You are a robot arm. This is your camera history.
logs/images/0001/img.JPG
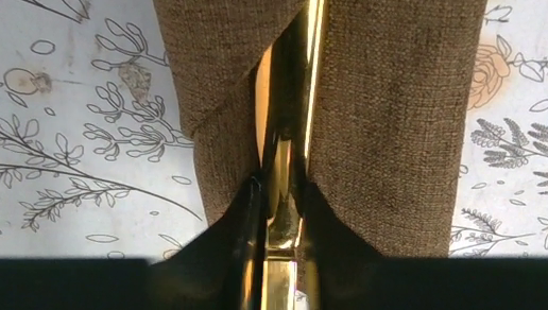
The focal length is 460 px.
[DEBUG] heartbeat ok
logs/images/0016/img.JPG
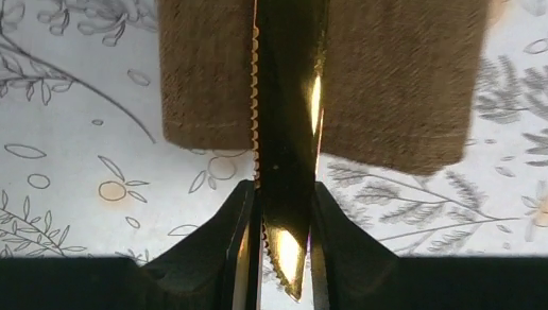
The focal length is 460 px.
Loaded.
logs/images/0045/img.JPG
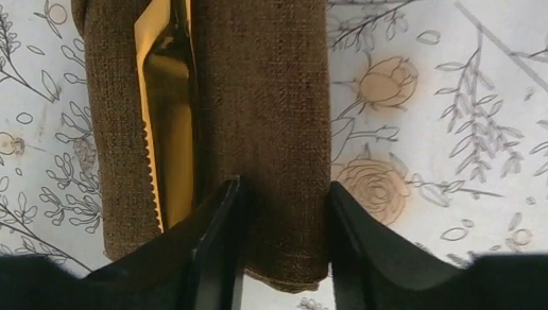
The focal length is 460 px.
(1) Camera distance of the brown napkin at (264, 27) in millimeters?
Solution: ~128 millimeters
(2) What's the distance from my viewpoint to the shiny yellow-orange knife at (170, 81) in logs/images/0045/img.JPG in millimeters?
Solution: ~140 millimeters
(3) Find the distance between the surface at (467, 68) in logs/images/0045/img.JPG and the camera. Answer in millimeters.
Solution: ~146 millimeters
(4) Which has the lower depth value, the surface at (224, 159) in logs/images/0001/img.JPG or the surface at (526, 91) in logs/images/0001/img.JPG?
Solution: the surface at (224, 159) in logs/images/0001/img.JPG
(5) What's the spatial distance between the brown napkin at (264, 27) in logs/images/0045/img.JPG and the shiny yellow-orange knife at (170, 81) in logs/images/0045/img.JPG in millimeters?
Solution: ~34 millimeters
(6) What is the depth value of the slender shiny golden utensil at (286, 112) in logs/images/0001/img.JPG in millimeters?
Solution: ~118 millimeters
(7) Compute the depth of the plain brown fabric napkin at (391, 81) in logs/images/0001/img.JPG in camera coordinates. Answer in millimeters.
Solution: ~119 millimeters
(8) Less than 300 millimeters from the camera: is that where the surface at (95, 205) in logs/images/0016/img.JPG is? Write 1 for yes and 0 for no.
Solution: 1
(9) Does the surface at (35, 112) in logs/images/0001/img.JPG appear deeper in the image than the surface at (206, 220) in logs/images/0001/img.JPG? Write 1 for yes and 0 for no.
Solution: 0
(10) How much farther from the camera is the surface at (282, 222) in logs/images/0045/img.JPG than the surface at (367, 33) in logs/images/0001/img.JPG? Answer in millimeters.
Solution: 24 millimeters
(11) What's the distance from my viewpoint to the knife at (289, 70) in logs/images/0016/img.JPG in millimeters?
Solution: ~103 millimeters
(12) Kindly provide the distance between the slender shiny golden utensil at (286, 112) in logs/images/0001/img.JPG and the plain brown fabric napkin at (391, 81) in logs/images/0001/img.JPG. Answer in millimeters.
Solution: ~29 millimeters
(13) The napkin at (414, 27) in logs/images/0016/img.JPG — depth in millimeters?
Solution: ~111 millimeters
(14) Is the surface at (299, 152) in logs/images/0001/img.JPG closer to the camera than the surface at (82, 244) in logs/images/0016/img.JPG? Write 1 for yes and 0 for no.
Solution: 1
